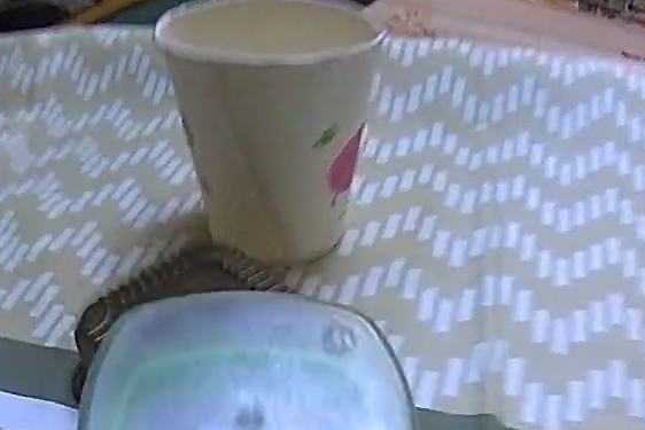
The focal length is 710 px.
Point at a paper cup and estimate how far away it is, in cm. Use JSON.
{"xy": [270, 73], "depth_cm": 20.7}
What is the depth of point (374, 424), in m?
0.102
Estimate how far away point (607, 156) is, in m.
0.290
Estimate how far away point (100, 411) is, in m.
0.107
